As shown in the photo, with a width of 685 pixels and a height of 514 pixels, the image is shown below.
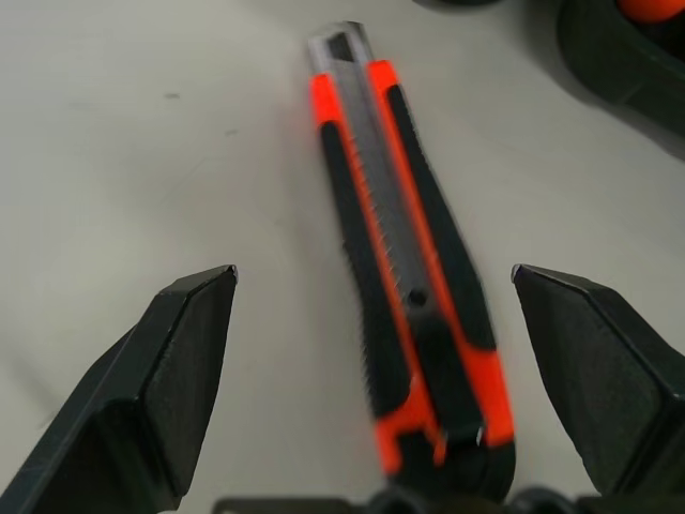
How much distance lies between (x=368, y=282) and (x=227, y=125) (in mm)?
71

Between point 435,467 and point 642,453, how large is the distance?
0.173 feet

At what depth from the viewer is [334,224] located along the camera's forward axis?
13.2 cm

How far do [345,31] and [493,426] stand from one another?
0.418 ft

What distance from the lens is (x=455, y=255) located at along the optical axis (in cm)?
11.9

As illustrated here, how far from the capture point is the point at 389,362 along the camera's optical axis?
0.361ft

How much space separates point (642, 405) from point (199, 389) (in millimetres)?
71

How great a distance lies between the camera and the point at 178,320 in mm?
70

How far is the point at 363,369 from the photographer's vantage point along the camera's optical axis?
0.399 feet

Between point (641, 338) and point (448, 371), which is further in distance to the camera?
point (448, 371)

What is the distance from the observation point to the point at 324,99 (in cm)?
13.1

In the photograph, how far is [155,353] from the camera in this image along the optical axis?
0.064 metres

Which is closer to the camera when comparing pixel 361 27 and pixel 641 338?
pixel 641 338

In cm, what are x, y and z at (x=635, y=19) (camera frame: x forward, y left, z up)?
(12.5, -8.9, 7.2)

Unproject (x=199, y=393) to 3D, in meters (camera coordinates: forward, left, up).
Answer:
(0.076, 0.025, -0.024)

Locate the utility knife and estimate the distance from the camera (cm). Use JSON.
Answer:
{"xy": [400, 288], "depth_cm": 11.6}

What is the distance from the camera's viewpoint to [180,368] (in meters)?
0.069

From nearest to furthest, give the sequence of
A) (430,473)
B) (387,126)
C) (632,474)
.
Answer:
(632,474)
(430,473)
(387,126)
